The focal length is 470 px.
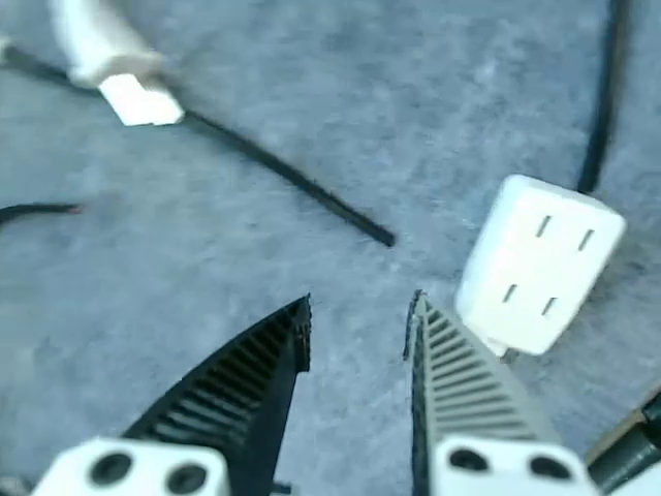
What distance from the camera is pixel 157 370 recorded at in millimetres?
187

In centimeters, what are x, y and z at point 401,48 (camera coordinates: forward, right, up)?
(13.0, 1.9, 5.6)

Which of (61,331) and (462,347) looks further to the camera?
(61,331)

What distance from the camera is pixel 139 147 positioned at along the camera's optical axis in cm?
15.3

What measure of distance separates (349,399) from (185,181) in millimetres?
100

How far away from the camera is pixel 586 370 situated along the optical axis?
0.159m

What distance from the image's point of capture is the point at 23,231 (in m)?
0.172

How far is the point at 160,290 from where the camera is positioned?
0.566 feet

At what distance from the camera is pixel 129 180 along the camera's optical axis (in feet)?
0.518

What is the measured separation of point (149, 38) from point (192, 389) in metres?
0.104

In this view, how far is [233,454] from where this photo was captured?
8.0cm

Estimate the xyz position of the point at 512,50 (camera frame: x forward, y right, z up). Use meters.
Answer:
(0.126, 0.049, 0.054)

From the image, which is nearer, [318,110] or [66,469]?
[66,469]

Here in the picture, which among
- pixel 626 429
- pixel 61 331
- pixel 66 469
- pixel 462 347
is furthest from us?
pixel 61 331

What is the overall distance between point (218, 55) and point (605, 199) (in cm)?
12.2

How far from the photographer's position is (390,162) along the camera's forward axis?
0.142 metres

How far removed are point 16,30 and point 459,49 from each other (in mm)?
134

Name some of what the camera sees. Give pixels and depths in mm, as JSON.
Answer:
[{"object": "white socket block", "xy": [536, 262], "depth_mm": 129}]
